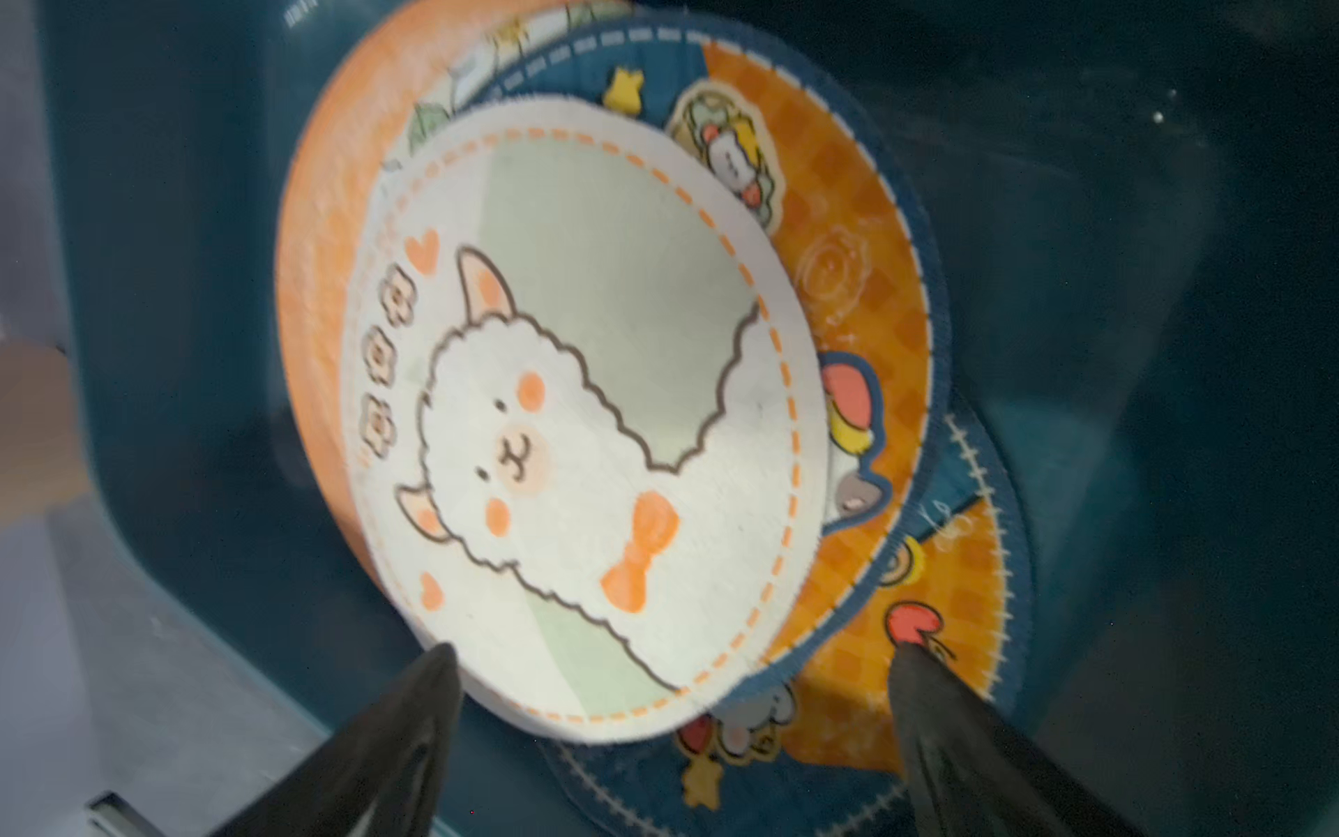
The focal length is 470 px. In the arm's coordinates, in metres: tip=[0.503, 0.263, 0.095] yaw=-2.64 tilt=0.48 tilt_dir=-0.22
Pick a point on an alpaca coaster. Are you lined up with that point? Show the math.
Alpaca coaster: at (580, 434)
Spot straight below the gripper: (713, 602)
Gap right in the image ~ -0.039 m
Gap up in the image ~ 0.039 m
Image right, in the arm's axes = (cos(yaw), sin(yaw)) = (cos(-2.64), sin(-2.64)) = (-0.877, -0.481)
Image up, in the arm's axes = (-sin(yaw), cos(yaw)) = (0.481, -0.877)
Move = gap right * image right + gap up * image up = -0.039 * (-0.877, -0.481) + 0.039 * (0.481, -0.877) = (0.053, -0.015) m
Goal = tip + move = (0.503, 0.263) + (0.053, -0.015) = (0.556, 0.248) m
Distance to move = sqrt(0.053**2 + (-0.015)**2) = 0.055 m
Lined up (within 0.02 m)? 0.055 >= 0.02, so no
